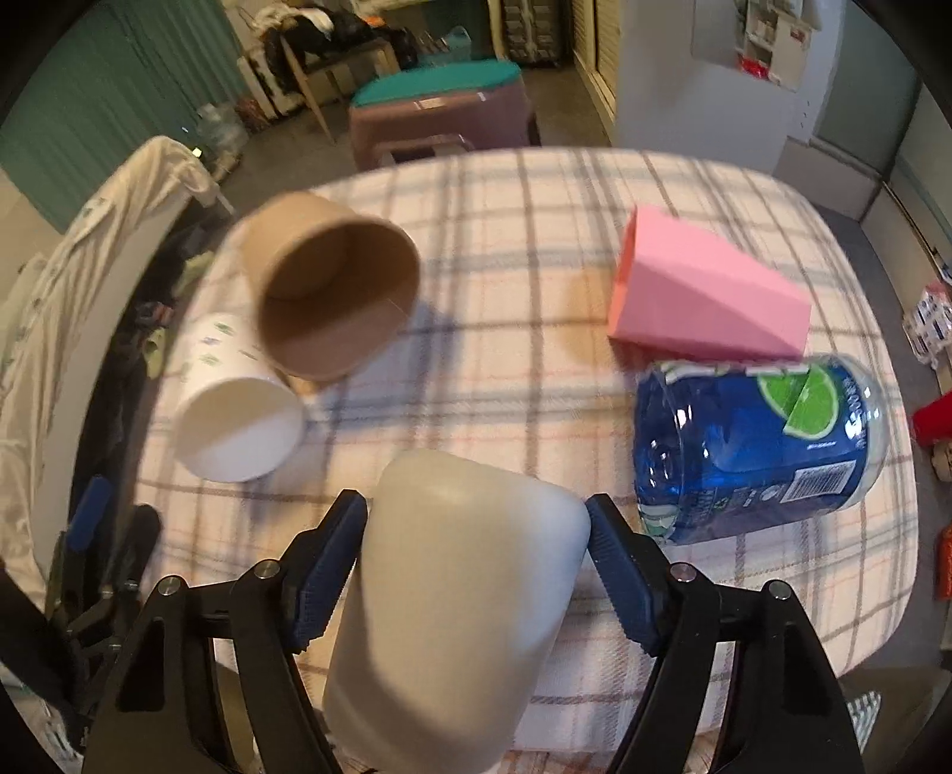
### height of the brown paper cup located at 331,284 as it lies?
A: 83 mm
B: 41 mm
A

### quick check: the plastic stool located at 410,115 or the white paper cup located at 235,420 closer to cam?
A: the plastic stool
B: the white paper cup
B

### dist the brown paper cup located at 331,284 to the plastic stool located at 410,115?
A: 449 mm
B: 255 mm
A

